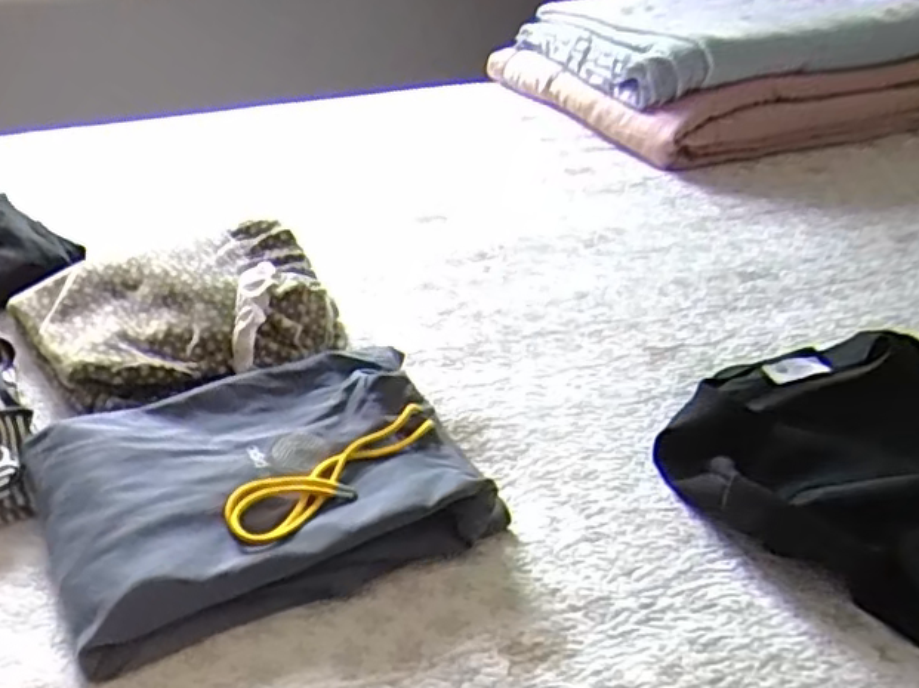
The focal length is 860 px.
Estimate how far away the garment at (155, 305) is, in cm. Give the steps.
Opposite edges: (37, 352), (315, 272)
Actual span ≈ 29.0 cm
Span in the image = √((315 − 37)² + (352 − 272)²) = 289 px
Distance = focal length × actual span / span in the image = 860 × 29.0 / 289 = 86.3 cm
